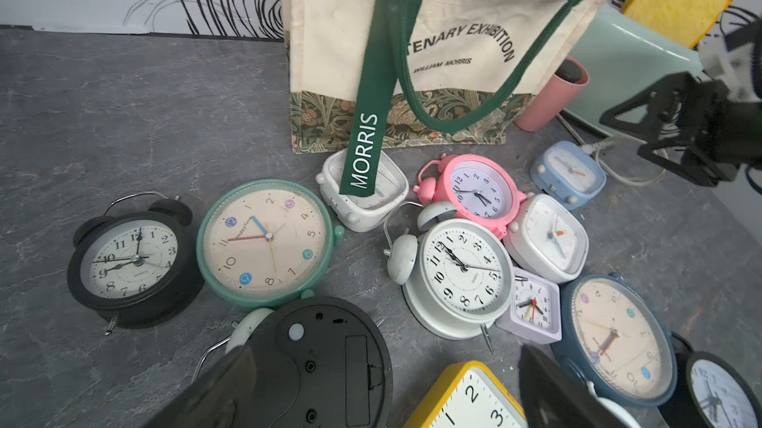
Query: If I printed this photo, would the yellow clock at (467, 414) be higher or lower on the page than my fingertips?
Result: lower
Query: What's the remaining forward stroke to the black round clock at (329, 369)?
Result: 7.9 centimetres
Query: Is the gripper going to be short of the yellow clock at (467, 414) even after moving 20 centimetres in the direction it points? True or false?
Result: false
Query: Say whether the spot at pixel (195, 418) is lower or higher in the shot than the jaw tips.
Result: lower
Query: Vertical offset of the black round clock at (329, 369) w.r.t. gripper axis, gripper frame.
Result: 12.6 centimetres down
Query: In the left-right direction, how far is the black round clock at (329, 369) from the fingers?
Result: 4.4 centimetres to the left
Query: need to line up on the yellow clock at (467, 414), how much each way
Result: 7.0 centimetres to the right and 18.2 centimetres down
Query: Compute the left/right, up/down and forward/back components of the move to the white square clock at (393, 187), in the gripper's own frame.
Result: 0.9 centimetres to the right, 6.4 centimetres down and 25.2 centimetres forward
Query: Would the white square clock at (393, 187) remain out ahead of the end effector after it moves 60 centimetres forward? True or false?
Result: false
